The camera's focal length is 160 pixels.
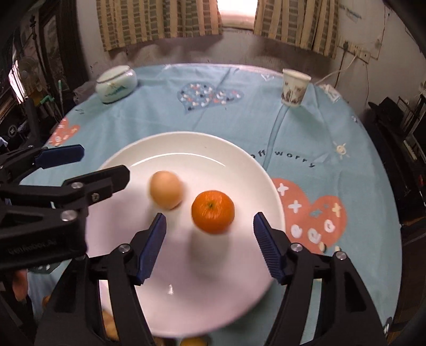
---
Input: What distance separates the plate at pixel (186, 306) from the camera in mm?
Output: 128
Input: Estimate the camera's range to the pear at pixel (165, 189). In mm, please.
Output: 183
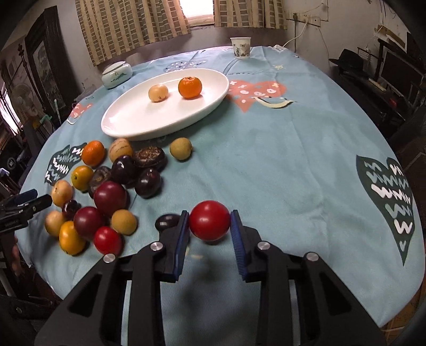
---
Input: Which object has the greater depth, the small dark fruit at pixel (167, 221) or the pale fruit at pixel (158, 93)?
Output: pale fruit
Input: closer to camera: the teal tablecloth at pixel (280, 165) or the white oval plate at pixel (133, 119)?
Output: teal tablecloth
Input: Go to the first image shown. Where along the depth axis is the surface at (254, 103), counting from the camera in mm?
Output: 342
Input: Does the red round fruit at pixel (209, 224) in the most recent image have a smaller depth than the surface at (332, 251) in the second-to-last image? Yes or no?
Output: yes
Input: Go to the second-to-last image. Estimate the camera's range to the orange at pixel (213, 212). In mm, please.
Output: 156
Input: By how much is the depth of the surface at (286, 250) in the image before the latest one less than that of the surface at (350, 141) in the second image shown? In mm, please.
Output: 97
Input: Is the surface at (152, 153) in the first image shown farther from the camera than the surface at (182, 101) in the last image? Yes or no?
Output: no
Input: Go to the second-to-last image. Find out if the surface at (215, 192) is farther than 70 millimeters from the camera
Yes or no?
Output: yes
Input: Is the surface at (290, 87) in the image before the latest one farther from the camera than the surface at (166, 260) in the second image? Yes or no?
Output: yes
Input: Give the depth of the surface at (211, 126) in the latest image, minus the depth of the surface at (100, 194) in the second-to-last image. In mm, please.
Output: 154
